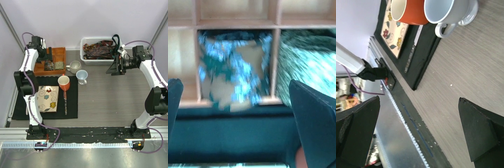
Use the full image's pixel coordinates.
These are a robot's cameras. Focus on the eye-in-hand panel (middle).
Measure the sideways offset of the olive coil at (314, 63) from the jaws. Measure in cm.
right by 7.4 cm

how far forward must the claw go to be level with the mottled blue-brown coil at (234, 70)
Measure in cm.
~2.0 cm

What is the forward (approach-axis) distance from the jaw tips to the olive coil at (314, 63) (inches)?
~1.1 in

